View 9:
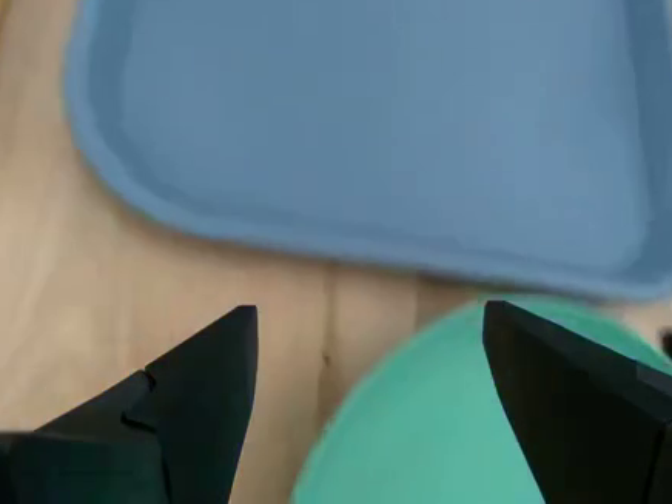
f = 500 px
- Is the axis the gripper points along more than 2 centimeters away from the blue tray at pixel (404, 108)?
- yes
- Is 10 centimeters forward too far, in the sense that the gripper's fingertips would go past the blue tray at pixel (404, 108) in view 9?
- no
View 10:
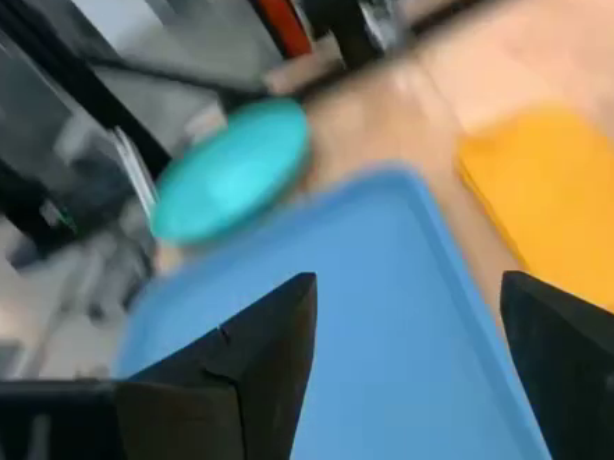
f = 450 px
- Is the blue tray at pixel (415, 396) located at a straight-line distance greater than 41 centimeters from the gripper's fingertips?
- no
